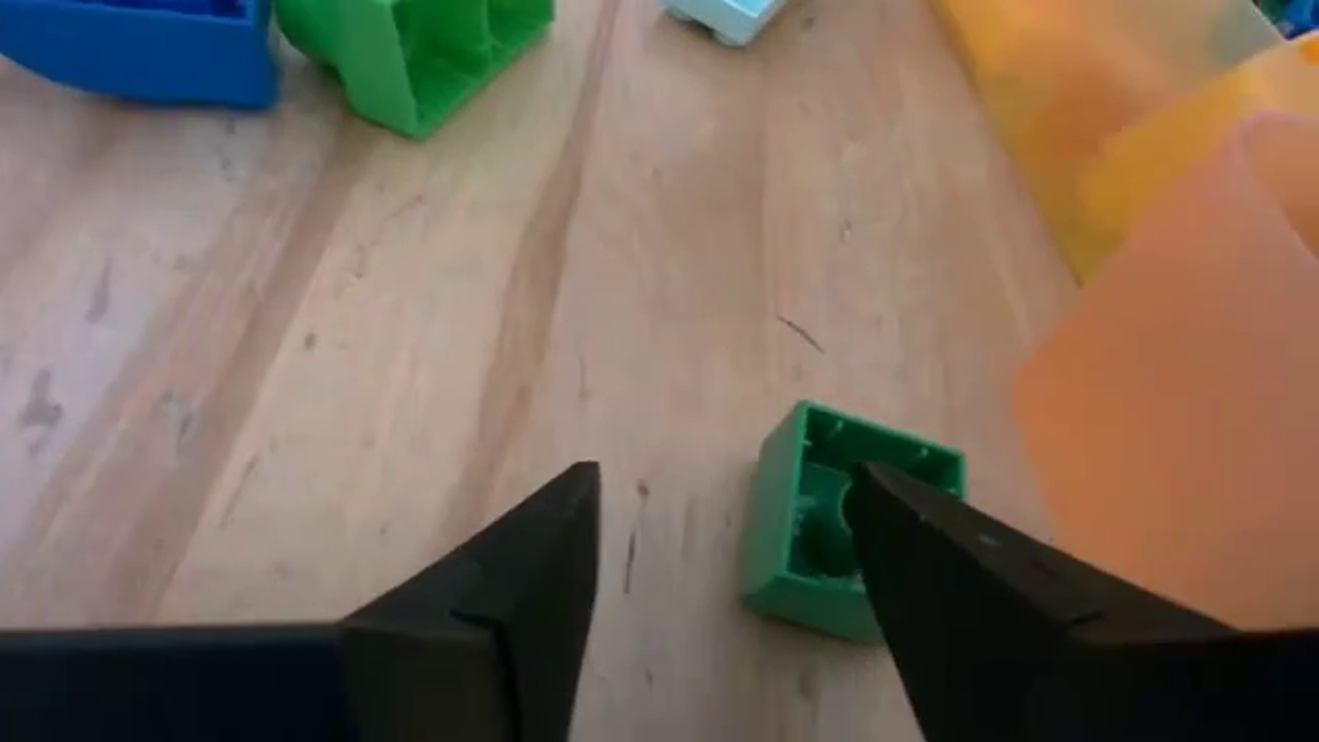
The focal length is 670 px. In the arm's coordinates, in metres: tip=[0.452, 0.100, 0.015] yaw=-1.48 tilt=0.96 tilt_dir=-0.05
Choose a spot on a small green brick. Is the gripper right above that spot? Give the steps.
Small green brick: at (850, 514)
Spot straight below the gripper: (703, 522)
Offset right in the image ≈ 0.017 m
Offset up in the image ≈ -0.007 m
Image right, in the arm's axes = (cos(yaw), sin(yaw)) = (cos(-1.48), sin(-1.48)) = (0.091, -0.996)
Image up, in the arm's axes = (-sin(yaw), cos(yaw)) = (0.996, 0.091)
Move = offset right × image right + offset up × image up = 0.017 × (0.091, -0.996) + (-0.007) × (0.996, 0.091) = (-0.005, -0.018) m
Goal = tip + move = (0.452, 0.100) + (-0.005, -0.018) = (0.447, 0.082) m
Distance to move = √((-0.005)² + (-0.018)²) = 0.019 m
Lined up (within 0.02 m)? 0.019 < 0.02, so yes
